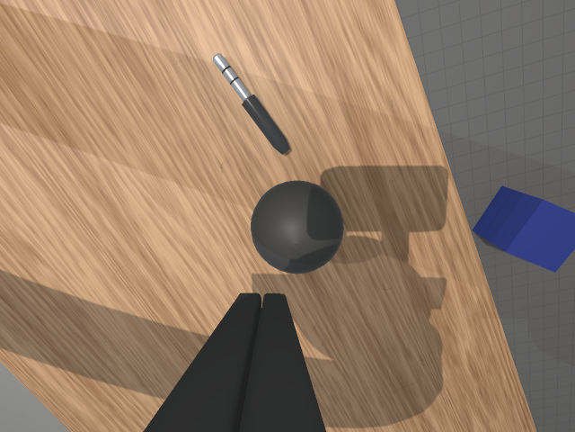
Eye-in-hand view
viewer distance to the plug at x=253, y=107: 0.172 m.
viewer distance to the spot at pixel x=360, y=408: 0.259 m.
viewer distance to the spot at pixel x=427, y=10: 0.162 m.
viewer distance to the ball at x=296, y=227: 0.147 m.
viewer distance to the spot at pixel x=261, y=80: 0.176 m.
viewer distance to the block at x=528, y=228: 0.164 m.
